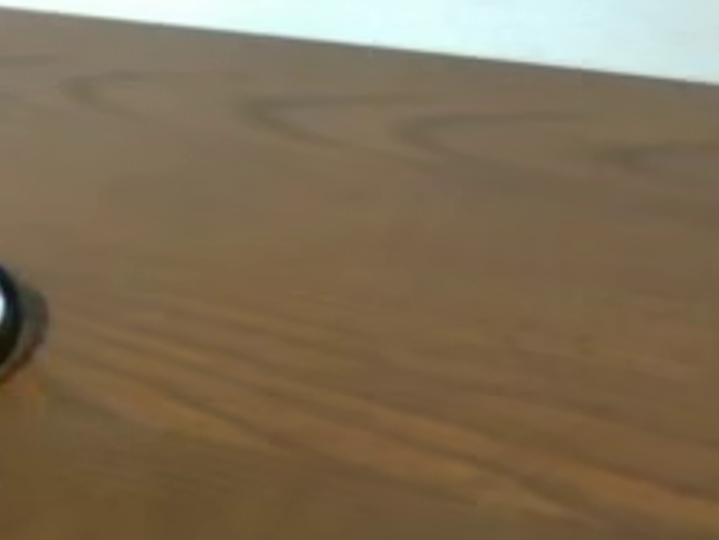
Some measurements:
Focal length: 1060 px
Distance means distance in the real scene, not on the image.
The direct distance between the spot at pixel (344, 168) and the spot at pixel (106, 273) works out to 12.7 centimeters.
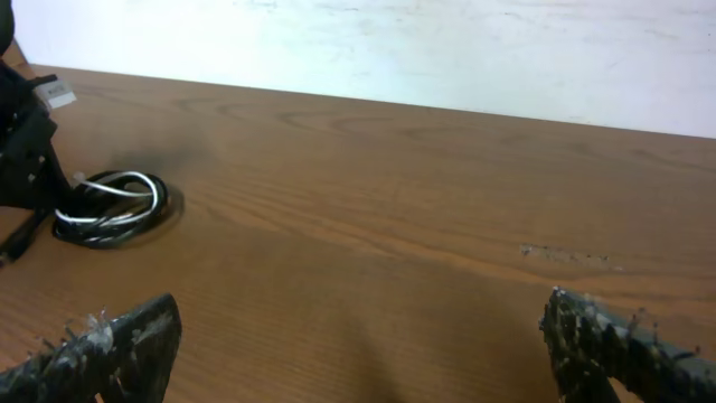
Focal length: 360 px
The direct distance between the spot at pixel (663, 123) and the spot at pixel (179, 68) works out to 79.7 centimeters.
